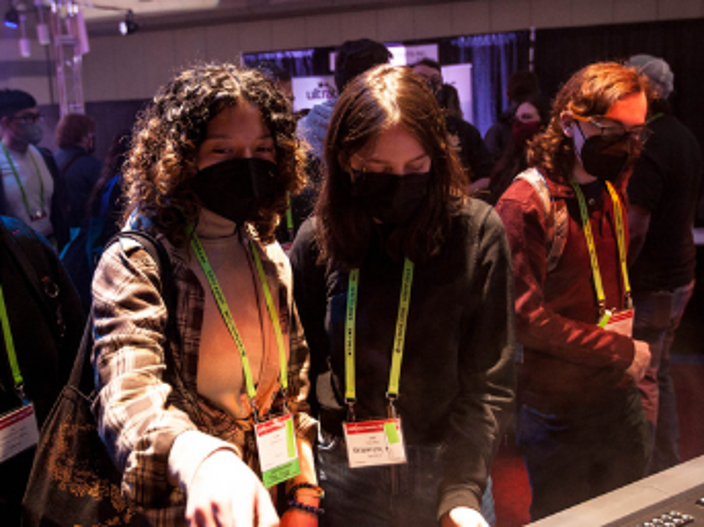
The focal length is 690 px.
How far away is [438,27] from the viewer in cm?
983

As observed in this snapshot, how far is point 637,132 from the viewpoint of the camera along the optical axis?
2.18 m

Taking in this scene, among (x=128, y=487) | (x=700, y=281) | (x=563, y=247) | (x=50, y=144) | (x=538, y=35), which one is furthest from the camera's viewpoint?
(x=50, y=144)

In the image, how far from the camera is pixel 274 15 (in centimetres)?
1046

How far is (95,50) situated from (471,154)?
1014 centimetres

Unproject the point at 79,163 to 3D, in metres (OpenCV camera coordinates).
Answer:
(-1.84, -0.68, 4.55)

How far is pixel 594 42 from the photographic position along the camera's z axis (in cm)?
925

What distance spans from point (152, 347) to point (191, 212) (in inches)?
12.6

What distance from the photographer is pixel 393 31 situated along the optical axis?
10051 millimetres

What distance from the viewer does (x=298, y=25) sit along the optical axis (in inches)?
412

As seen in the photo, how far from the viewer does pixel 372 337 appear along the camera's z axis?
1592mm

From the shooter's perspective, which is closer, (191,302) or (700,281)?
(191,302)

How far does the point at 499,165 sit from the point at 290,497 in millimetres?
2900

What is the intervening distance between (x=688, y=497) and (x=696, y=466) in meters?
0.18

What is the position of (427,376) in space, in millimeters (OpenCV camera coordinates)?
(168, 254, 1580)

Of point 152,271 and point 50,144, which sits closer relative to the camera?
point 152,271

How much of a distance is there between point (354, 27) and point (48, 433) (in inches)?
387

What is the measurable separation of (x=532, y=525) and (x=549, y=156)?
47.6 inches

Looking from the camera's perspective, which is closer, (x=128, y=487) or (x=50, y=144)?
(x=128, y=487)

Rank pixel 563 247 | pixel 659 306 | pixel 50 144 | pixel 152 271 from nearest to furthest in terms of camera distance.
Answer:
pixel 152 271, pixel 563 247, pixel 659 306, pixel 50 144

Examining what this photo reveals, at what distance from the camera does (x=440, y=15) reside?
32.1ft

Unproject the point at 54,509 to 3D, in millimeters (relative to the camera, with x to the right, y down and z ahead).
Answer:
(-504, 417, 1131)

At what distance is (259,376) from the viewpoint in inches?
55.4
